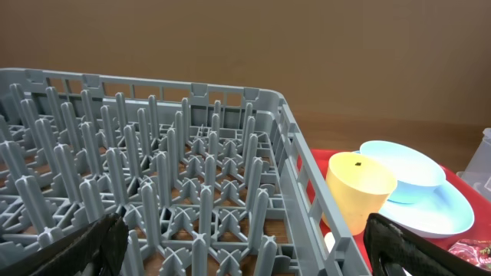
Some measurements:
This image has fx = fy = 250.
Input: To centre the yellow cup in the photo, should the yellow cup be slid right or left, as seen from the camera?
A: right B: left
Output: B
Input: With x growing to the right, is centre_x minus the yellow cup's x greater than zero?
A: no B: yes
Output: A
